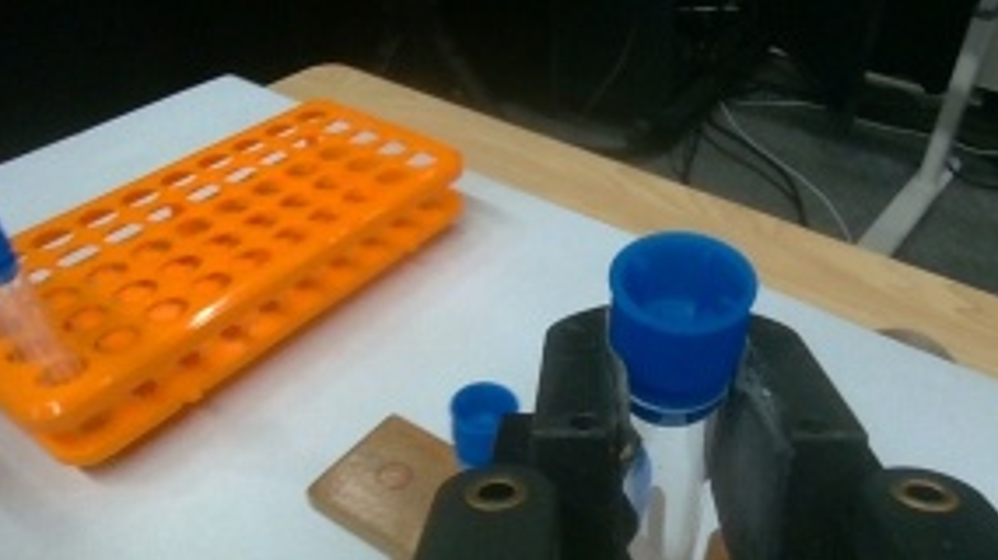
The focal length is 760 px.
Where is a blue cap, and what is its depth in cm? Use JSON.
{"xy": [681, 278], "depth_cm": 8.6}
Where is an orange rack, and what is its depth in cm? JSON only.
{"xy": [201, 257], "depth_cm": 35.0}
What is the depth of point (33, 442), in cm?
32.8
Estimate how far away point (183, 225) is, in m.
0.370
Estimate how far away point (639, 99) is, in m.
1.665
